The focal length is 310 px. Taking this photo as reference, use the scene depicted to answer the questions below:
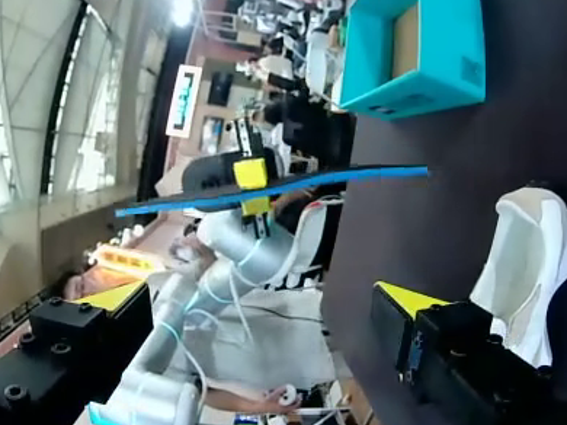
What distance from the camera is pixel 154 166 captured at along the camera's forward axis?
701.7 cm

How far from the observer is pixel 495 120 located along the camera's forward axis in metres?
0.37

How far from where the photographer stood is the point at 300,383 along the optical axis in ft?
3.16

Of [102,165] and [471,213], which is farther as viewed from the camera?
[102,165]

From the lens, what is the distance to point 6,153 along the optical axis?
3.40 m

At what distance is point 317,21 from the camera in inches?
152.23

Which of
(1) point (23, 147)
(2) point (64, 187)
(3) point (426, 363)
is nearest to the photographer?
(3) point (426, 363)

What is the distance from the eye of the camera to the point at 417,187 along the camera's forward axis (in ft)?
1.92

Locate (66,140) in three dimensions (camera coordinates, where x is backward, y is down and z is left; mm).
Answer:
(-4875, -1328, 4336)

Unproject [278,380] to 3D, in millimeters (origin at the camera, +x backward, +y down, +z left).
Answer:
(-954, 588, 8)

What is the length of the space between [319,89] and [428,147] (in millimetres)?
1484

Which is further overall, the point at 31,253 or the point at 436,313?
the point at 31,253

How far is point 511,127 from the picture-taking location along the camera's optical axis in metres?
0.34

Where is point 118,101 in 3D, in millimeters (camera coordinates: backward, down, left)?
(-5821, -2430, 3701)

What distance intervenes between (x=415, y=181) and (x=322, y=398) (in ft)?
8.64

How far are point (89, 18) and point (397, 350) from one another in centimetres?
698.3

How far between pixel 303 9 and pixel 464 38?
14.491 ft

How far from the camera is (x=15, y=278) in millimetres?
3622

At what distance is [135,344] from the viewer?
94 millimetres

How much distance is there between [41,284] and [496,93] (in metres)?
6.43

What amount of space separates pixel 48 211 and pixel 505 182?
6391mm

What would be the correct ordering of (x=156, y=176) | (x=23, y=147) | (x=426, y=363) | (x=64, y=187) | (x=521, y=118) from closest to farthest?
(x=426, y=363)
(x=521, y=118)
(x=23, y=147)
(x=64, y=187)
(x=156, y=176)

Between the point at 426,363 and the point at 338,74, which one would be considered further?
the point at 338,74
